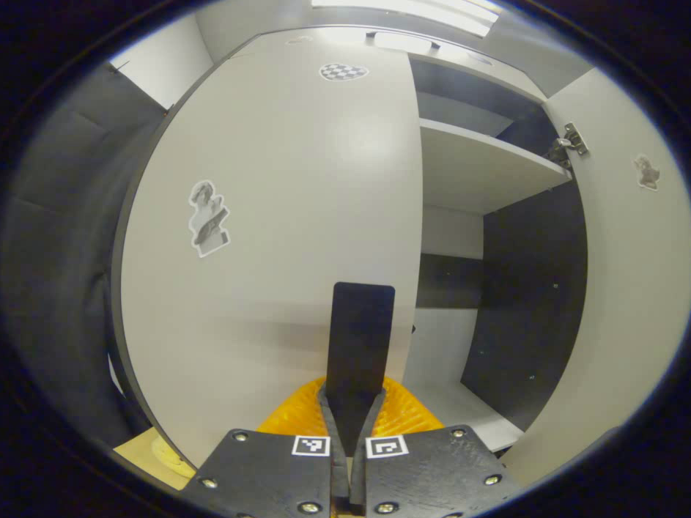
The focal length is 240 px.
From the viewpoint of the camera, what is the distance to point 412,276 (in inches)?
3.17

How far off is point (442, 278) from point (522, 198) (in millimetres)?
122

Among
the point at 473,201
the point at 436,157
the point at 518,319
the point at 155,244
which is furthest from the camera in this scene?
the point at 473,201

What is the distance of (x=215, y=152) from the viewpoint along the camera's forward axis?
78 mm

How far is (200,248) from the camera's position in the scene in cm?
7.6

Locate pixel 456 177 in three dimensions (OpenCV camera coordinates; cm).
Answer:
(8.3, -6.9, 15.1)

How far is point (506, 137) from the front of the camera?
0.161 meters

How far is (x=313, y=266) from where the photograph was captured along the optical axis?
0.078 m

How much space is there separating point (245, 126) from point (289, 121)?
0.064 feet

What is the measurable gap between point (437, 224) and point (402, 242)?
0.164 m

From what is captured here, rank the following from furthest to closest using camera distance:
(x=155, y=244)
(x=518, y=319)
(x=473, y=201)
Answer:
(x=473, y=201)
(x=518, y=319)
(x=155, y=244)

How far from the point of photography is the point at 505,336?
16.9 cm

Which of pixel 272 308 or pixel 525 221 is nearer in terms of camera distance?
pixel 272 308

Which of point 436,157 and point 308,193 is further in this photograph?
point 436,157

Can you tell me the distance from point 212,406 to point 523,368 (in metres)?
0.220

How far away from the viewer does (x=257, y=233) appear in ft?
0.255

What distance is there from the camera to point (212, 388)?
7.4cm

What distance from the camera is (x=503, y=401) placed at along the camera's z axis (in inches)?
5.52

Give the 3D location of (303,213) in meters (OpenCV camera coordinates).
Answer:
(-0.015, -0.018, 0.079)

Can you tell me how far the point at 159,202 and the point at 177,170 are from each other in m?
0.018

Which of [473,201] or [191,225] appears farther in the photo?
[473,201]

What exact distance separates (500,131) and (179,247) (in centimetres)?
28.4

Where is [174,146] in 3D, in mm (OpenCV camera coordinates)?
(-82, -61, 77)
